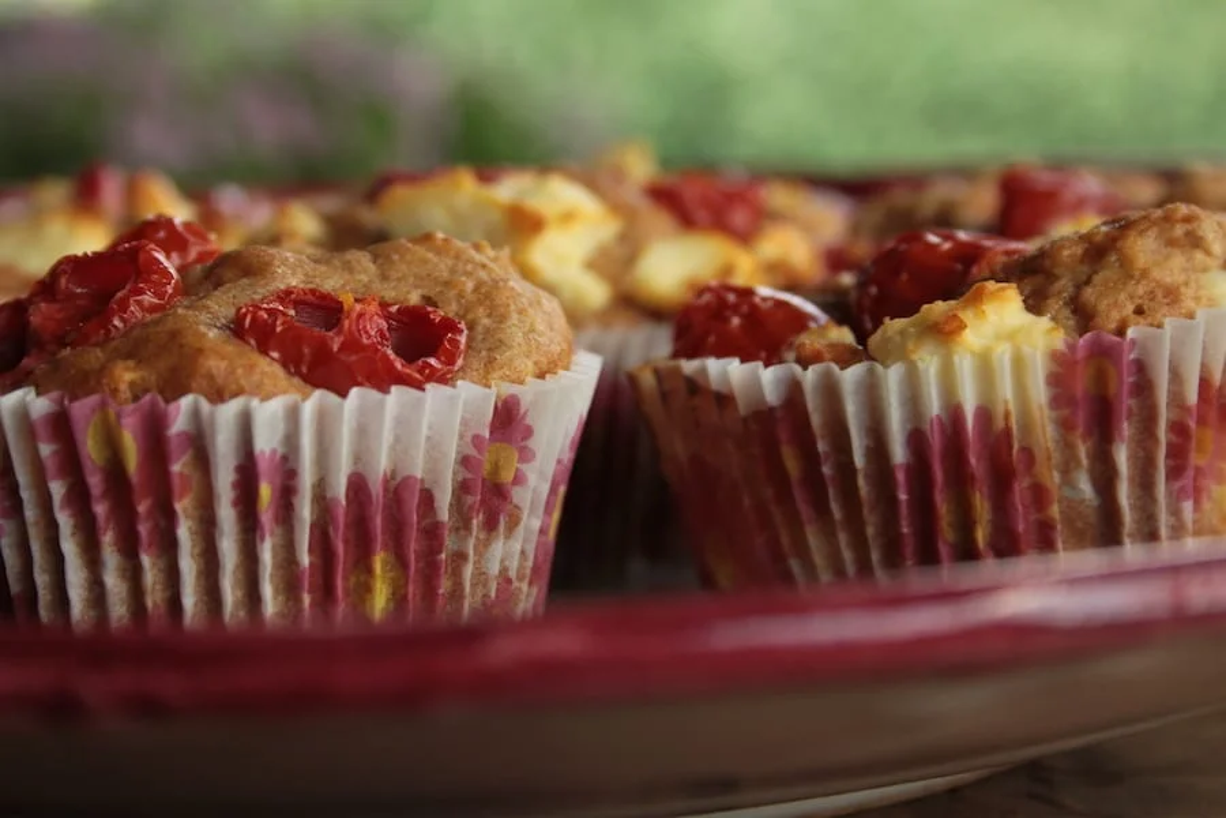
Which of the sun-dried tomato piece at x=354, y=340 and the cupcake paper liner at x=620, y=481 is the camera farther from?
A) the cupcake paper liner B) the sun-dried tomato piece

A

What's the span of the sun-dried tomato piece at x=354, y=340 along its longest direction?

0.024m

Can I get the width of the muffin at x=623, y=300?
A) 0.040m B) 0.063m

B

